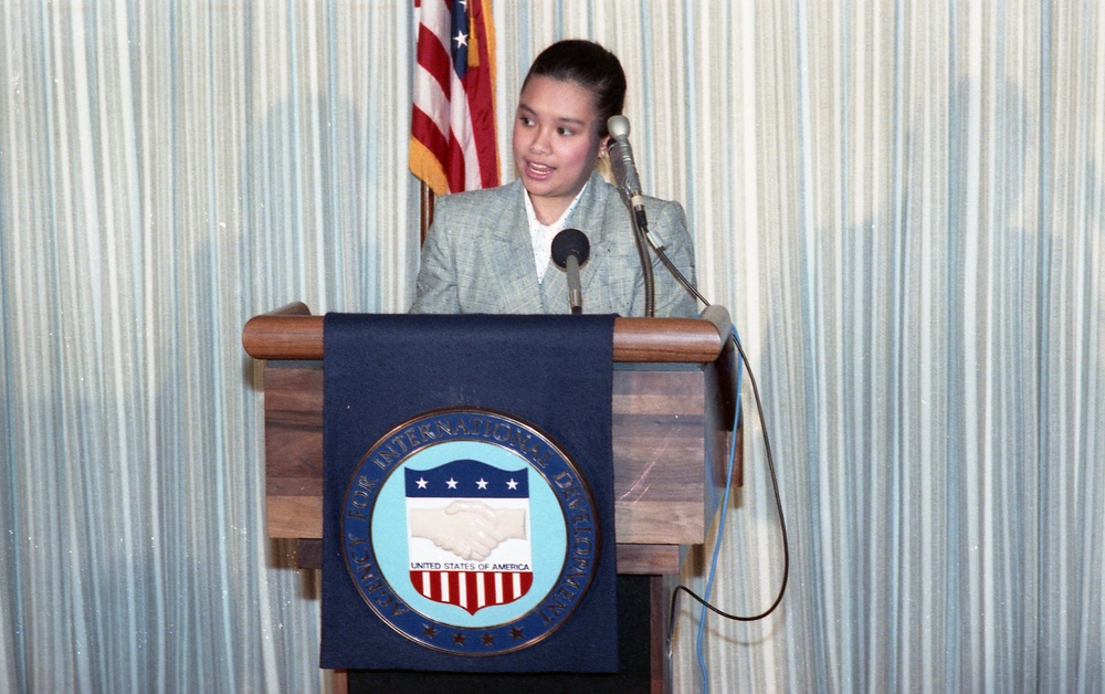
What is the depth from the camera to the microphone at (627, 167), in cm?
438.9
